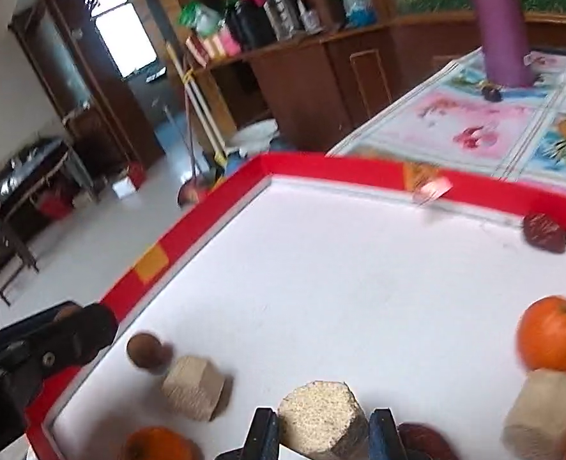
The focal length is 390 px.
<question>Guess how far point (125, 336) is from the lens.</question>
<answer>About 0.8 ft.</answer>
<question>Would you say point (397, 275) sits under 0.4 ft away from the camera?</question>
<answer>No.</answer>
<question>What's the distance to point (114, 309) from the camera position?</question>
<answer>About 0.8 ft.</answer>
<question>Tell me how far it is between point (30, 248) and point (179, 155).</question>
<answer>About 5.7 ft.</answer>
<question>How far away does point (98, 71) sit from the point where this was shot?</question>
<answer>About 10.0 ft.</answer>
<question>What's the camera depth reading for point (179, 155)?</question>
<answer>About 11.2 ft.</answer>
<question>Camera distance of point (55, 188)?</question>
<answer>About 11.7 ft.</answer>
